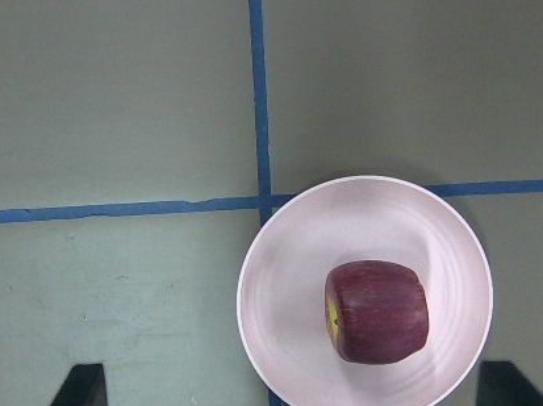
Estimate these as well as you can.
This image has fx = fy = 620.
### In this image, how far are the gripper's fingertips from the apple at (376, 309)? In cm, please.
26.9

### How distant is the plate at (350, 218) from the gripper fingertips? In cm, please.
33.6

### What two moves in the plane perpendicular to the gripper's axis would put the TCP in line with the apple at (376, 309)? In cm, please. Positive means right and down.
7.1, 6.8

